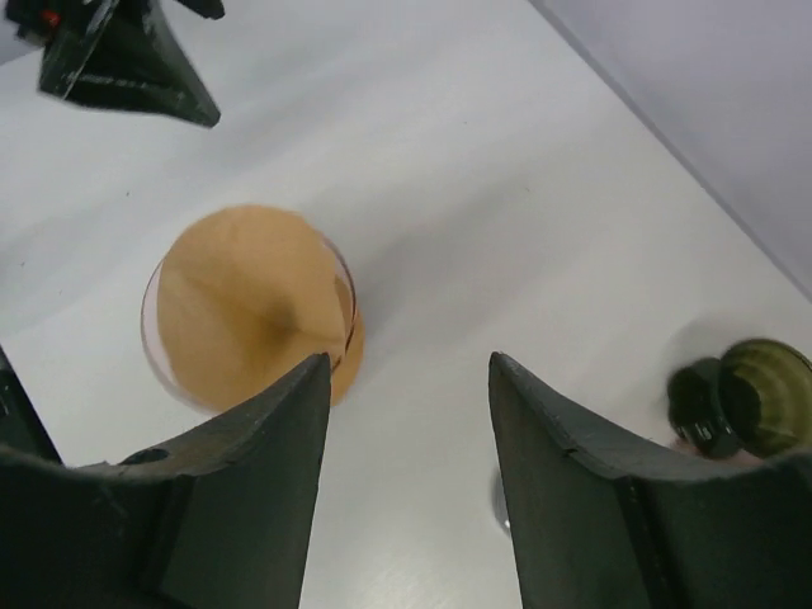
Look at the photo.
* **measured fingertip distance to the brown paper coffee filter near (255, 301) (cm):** 19.4
